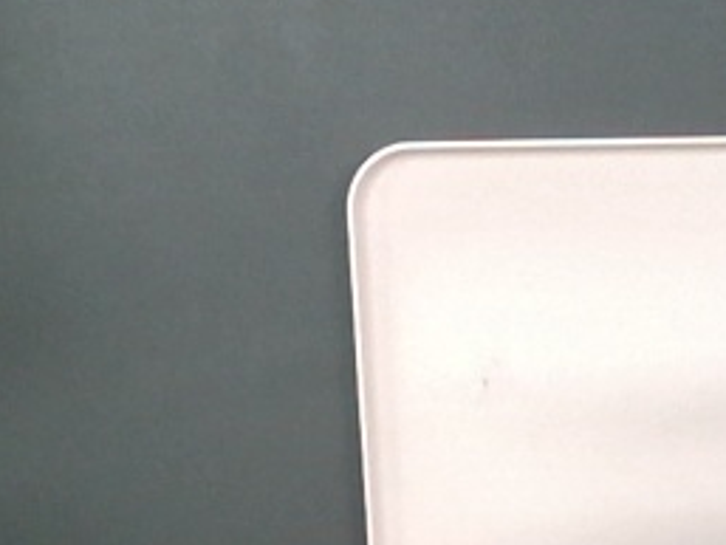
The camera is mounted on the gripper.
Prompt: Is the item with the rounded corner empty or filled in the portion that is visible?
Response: Empty in the visible portion.

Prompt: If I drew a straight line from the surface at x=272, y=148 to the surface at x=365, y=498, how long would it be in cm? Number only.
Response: 19.0

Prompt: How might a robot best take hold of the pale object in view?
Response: It should grasp the object gently by its rim and keep it level while lifting.

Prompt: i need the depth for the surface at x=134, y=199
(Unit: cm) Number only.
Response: 59.8

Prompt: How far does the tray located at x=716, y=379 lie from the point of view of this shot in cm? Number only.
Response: 56.0

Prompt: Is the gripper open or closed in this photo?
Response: The gripper is not visible in this photo, so its state cannot be determined.

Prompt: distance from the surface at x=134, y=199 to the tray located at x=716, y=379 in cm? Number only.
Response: 31.8

